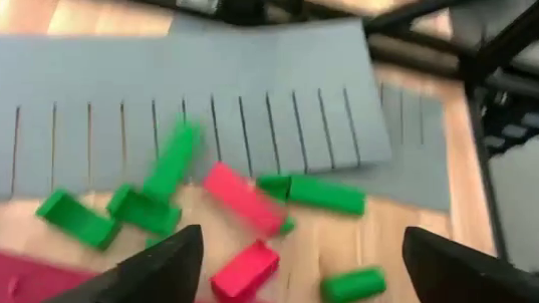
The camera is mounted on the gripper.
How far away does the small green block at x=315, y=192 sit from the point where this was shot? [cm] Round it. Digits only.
36
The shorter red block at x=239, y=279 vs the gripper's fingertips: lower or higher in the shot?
lower
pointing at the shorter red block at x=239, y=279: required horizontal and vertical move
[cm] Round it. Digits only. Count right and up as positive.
[-4, -13]
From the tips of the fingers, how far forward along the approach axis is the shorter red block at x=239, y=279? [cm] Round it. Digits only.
15
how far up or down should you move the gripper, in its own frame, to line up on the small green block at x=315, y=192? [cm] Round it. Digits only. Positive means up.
-8
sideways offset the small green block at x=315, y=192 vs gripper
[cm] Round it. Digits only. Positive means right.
3
